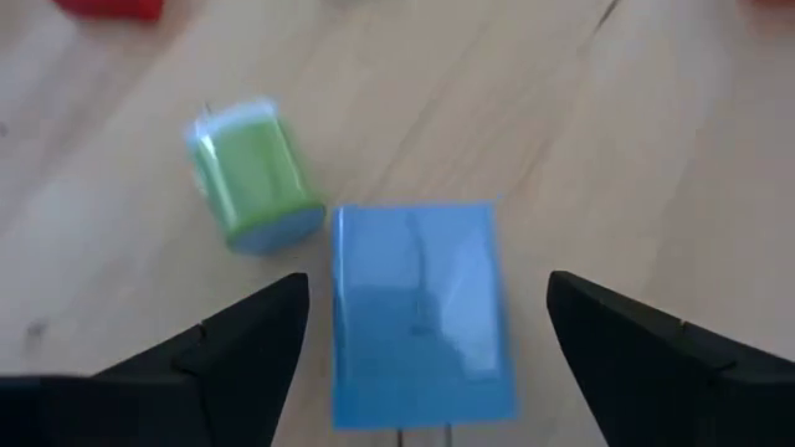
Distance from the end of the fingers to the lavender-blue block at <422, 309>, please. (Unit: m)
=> 0.010 m
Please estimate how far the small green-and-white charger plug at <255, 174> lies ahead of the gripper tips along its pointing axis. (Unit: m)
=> 0.010 m
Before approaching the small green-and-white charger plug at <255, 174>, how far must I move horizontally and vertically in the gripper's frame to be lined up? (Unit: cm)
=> left 4.8 cm, up 2.9 cm
